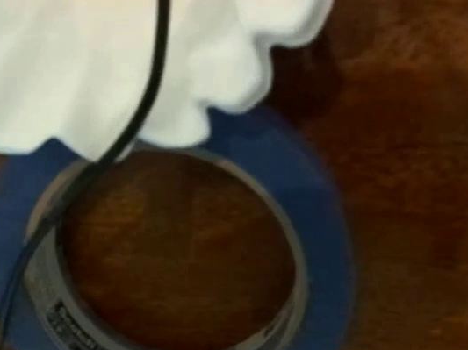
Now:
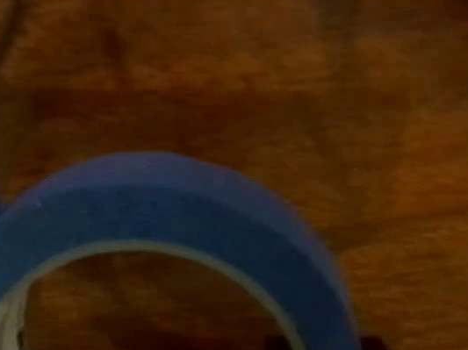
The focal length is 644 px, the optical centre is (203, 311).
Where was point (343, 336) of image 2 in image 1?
moved
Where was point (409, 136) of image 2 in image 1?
out of view
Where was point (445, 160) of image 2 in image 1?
out of view
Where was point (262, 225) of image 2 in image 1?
moved
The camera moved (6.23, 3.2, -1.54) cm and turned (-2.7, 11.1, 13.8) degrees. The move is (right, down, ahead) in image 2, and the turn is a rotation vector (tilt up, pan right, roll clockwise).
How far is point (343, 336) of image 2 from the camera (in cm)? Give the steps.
In image 1: it moved, so can't triangulate
Depth: about 14.5 cm
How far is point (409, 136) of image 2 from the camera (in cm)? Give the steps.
In image 1: out of view, so can't triangulate
Depth: about 23.5 cm
